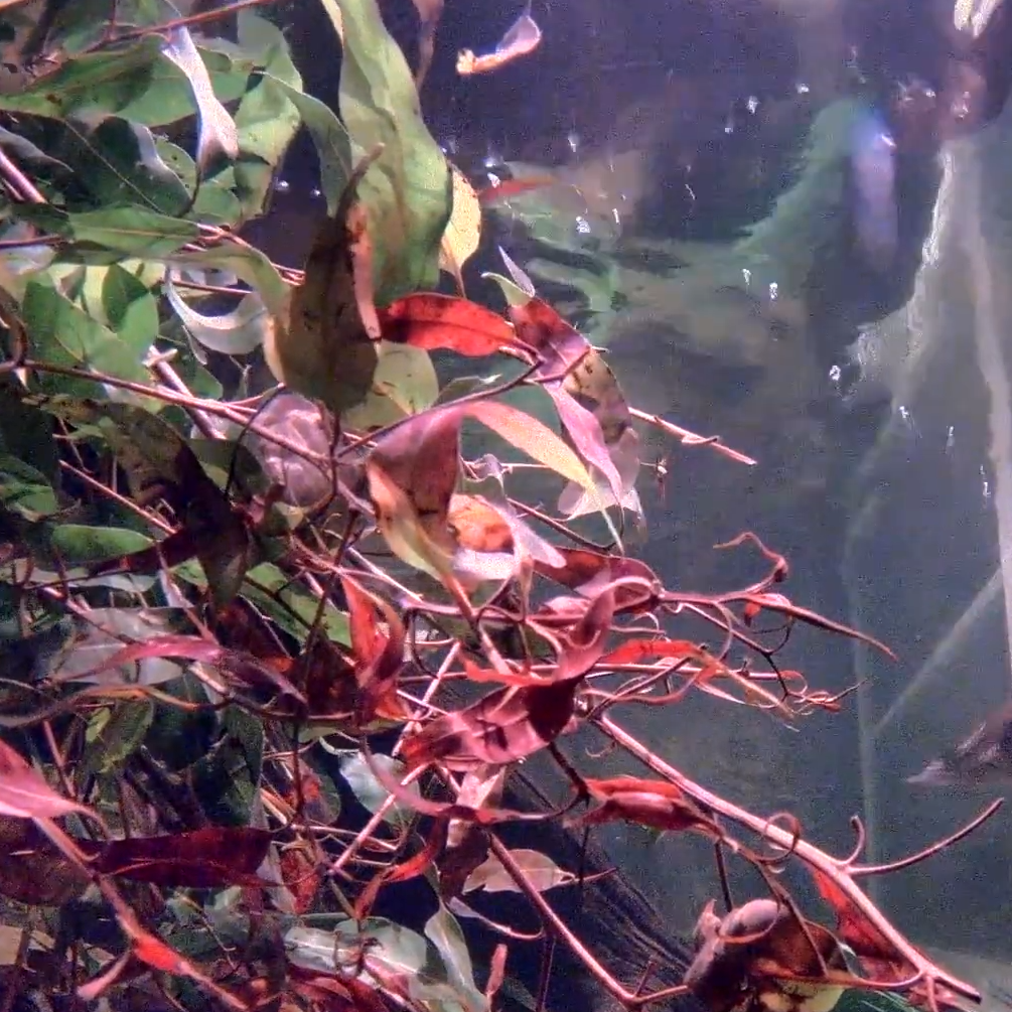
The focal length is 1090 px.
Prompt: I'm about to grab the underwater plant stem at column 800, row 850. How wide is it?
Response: 0.3 inches

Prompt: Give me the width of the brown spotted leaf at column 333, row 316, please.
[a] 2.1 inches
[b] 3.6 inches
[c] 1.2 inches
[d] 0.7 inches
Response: [c]

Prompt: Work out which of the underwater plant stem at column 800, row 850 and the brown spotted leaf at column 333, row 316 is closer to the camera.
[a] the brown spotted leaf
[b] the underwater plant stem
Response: [a]

